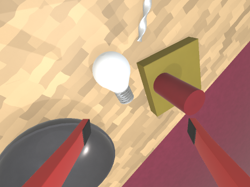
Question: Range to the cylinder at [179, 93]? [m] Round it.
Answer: It's roughly 0.24 meters from the lens.

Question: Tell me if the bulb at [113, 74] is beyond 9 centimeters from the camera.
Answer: yes

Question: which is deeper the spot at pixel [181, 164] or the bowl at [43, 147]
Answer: The spot at pixel [181, 164] is deeper.

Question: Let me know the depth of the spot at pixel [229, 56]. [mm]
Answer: About 392 millimeters.

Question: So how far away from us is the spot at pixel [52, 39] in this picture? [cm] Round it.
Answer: Approximately 23 centimeters.

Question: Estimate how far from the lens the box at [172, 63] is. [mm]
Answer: Estimated at 294 millimeters.

